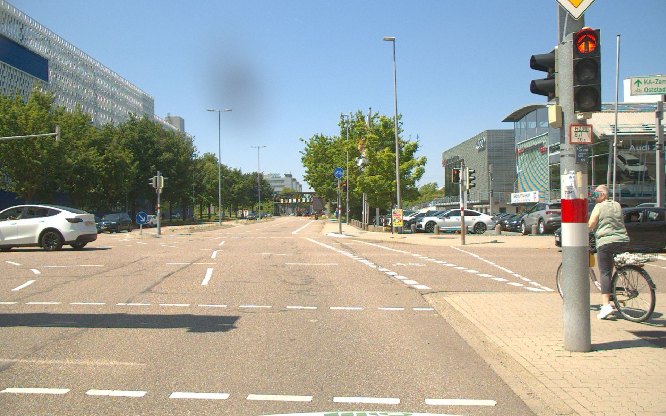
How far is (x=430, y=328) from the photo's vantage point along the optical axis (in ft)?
23.0

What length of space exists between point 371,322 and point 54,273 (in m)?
8.86

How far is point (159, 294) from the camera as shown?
31.6ft

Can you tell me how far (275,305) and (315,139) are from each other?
191 feet

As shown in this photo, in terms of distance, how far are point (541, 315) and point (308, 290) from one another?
4.11 meters

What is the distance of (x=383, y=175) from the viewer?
3275cm

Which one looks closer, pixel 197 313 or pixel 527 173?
pixel 197 313

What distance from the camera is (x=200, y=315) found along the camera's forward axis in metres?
7.75

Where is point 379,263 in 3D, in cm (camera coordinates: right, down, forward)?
(107, 148, 1464)

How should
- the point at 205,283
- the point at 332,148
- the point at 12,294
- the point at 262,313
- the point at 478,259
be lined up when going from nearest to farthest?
the point at 262,313, the point at 12,294, the point at 205,283, the point at 478,259, the point at 332,148

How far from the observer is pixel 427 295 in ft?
31.5

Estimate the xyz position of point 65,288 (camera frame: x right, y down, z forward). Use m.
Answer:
(-5.05, 1.48, 10.37)

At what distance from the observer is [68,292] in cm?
974

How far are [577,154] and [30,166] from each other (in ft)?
163

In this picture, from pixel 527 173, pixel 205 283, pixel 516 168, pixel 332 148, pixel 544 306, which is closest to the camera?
pixel 544 306

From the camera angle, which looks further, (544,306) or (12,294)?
(12,294)

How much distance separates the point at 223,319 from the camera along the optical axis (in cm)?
744

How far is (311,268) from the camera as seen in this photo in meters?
13.9

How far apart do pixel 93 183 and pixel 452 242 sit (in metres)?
55.2

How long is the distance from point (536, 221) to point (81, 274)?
22619 millimetres

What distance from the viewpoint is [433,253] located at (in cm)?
1771

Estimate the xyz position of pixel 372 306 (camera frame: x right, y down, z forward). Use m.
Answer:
(0.52, 1.49, 8.58)

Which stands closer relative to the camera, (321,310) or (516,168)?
(321,310)
